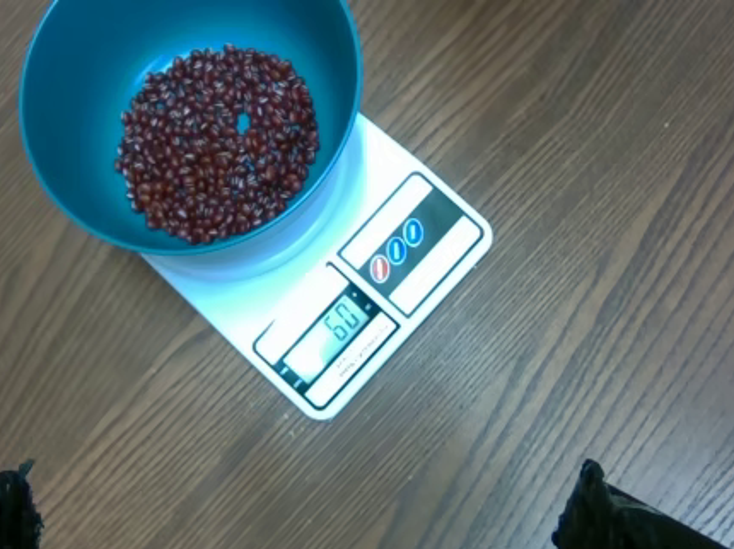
Would you say the blue bowl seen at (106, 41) is left or right of the gripper? Reply in plain English.
Pretty sure it's left.
How far left or right should I steer the arm to line up with the white scale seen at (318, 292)? (Unit: centimetres) Reply in plain English.
About 0.6 cm to the right, I think.
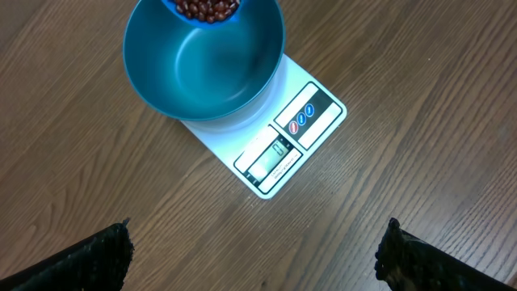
Would you say the blue bowl seen at (199, 69) is left or right of the gripper? Reply in plain English.
Pretty sure it's left.
How far left or right should I steer the arm to line up with the white scale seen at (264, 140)? (Unit: centimetres) Reply in plain English.
About 0.6 cm to the right, I think.
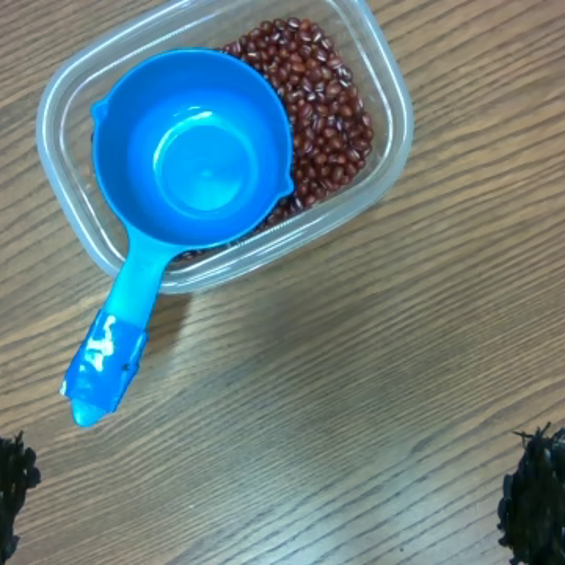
Would you say the small blue scoop is left or right of the gripper? Reply in plain English.
Pretty sure it's left.
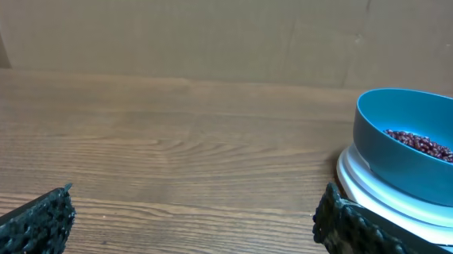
Would you say the bowl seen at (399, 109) is left or right of the gripper? Reply in plain English.
Pretty sure it's right.
